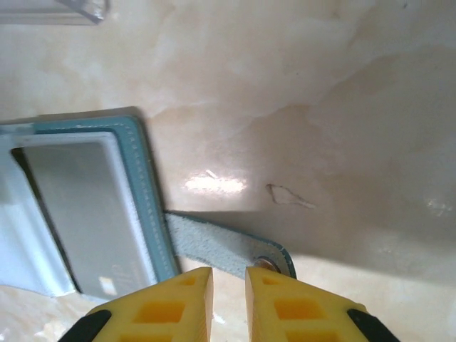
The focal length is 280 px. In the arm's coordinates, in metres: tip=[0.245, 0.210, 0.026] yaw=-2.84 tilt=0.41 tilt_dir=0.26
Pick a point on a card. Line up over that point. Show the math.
Card: at (85, 206)
Going straight down, the gripper lands at: (245, 252)
Offset right in the picture ~ -0.070 m
Offset up in the picture ~ 0.008 m
Picture right, in the arm's axes = (cos(yaw), sin(yaw)) = (cos(-2.84), sin(-2.84)) = (-0.955, -0.297)
Picture up, in the arm's axes = (-sin(yaw), cos(yaw)) = (0.297, -0.955)
Move = offset right * picture right + offset up * picture up = -0.070 * (-0.955, -0.297) + 0.008 * (0.297, -0.955) = (0.069, 0.013) m
Target = tip + move = (0.245, 0.210) + (0.069, 0.013) = (0.314, 0.223) m
Length of the move = sqrt(0.069**2 + 0.013**2) = 0.070 m
Already lined up (within 0.02 m)? 0.070 >= 0.02, so no
